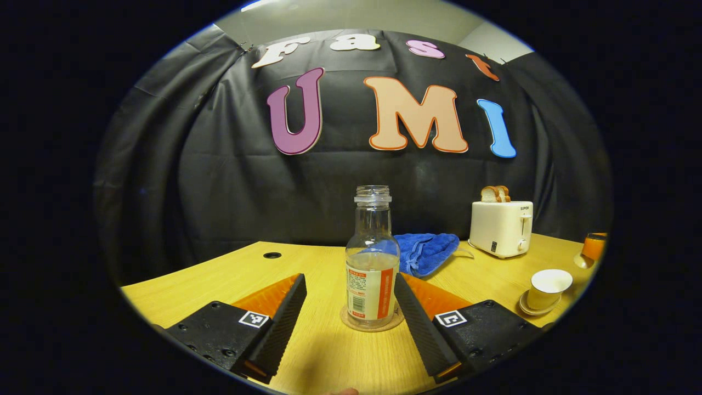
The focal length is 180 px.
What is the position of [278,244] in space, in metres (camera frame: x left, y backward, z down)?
(0.250, -0.554, 0.164)

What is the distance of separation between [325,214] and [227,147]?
512 mm

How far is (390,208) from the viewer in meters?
0.525

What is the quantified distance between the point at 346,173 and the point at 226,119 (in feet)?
1.973

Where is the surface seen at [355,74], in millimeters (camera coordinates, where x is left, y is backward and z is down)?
(-18, -492, -547)

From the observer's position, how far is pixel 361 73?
1.605ft

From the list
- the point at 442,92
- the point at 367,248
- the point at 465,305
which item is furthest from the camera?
the point at 442,92

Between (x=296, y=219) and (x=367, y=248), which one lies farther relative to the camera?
(x=296, y=219)

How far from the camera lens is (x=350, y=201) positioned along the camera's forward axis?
1.760 feet

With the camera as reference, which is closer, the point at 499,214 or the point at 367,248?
the point at 367,248

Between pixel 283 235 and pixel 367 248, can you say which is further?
pixel 283 235

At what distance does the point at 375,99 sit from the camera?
0.494 metres

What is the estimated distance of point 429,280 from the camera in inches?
10.54

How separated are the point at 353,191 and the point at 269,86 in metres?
0.639

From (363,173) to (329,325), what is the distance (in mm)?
454

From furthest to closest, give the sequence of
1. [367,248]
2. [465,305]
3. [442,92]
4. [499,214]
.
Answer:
[442,92] > [499,214] > [367,248] > [465,305]

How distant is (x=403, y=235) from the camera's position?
0.438 m

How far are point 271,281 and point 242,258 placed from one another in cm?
17.8

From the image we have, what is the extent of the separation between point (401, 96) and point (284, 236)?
685mm

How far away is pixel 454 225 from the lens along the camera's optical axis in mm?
499

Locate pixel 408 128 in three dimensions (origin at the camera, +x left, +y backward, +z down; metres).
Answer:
(-0.183, -0.493, -0.268)

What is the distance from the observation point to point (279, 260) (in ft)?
1.316

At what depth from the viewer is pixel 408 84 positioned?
475 mm
